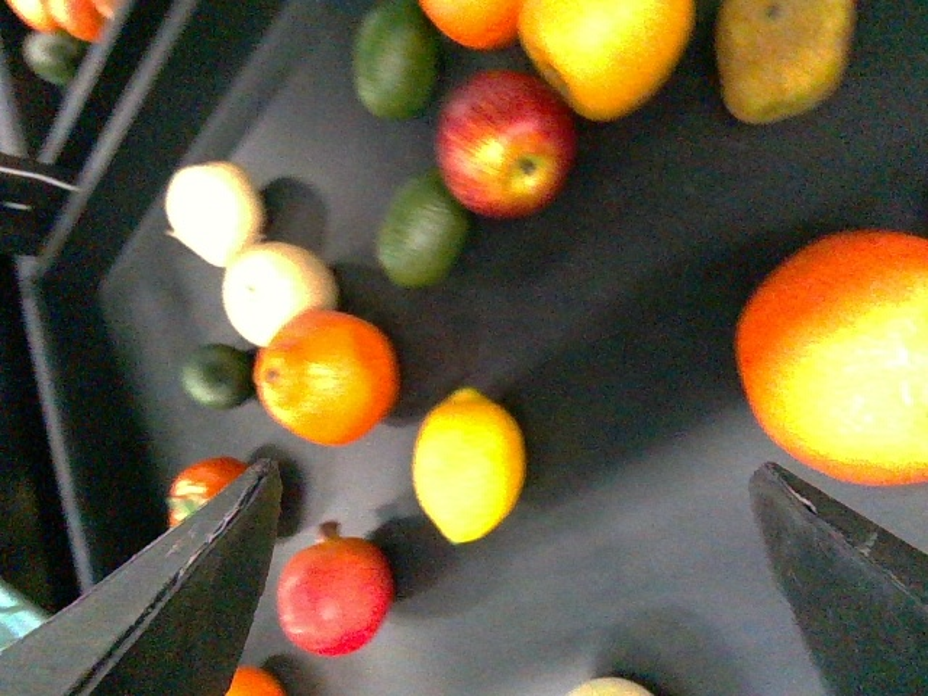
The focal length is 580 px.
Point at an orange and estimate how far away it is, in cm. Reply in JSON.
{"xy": [833, 329], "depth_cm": 20.1}
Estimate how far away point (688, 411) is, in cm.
30.8
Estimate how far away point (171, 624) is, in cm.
6.8
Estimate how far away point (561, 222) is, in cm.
35.5
